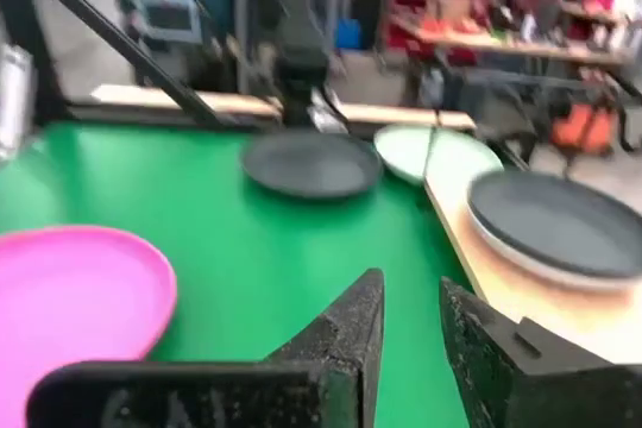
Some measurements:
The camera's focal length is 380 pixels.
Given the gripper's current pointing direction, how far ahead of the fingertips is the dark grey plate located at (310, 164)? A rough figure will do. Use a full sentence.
The approach-axis offset between the TCP and the dark grey plate located at (310, 164) is 42 cm.
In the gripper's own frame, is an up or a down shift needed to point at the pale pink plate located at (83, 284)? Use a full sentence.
In the end effector's frame, pointing straight at the pale pink plate located at (83, 284) requires the gripper to move down.
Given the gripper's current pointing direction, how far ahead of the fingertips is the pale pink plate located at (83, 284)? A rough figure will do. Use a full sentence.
The approach-axis offset between the TCP and the pale pink plate located at (83, 284) is 17 cm.
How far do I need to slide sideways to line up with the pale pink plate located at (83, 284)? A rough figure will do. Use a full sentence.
Taken left-right from the claw, the pale pink plate located at (83, 284) is located 24 cm to the left.
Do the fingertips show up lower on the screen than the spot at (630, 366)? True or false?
False.
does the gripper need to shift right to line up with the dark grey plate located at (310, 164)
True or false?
False.
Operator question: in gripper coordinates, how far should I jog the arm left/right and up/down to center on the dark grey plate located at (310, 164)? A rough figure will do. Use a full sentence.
The alignment correction needed for the dark grey plate located at (310, 164) in the gripper's own frame is 9 cm to the left and 6 cm down.
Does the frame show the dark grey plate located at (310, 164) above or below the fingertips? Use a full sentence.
The dark grey plate located at (310, 164) appears above the fingertips in the frame.
